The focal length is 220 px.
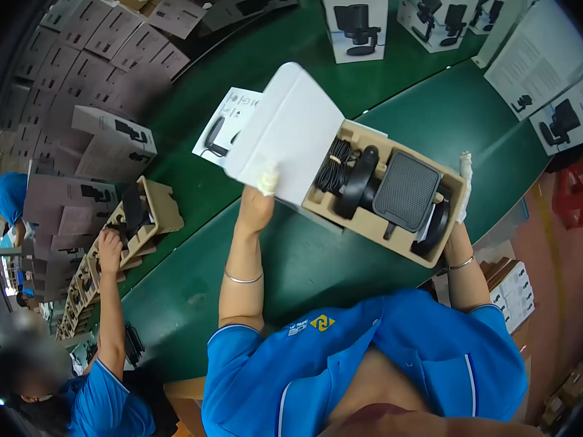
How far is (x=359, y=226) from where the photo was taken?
0.302 m

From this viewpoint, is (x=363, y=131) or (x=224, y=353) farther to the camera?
(x=363, y=131)

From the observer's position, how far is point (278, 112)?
0.220m

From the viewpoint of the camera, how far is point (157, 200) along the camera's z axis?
44.5cm

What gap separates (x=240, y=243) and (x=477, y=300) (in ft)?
1.418

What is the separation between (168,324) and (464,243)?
2.439 ft

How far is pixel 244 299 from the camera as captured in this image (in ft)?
1.153

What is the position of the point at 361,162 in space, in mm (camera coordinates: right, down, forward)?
(105, -85, 318)

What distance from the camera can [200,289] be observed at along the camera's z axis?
1.645 ft

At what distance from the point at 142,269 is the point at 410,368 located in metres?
0.693

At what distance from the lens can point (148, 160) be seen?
1.790 feet

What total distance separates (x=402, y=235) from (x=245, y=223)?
21.7 centimetres

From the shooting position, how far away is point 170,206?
0.490 metres

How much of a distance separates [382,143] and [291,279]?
0.299 meters

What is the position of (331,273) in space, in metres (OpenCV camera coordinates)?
(0.075, 0.103, 0.408)

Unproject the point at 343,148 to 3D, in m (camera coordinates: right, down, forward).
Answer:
(0.079, -0.106, 0.322)

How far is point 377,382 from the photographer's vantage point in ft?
0.502

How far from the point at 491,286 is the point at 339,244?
91.6 cm

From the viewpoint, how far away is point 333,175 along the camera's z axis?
1.059 feet
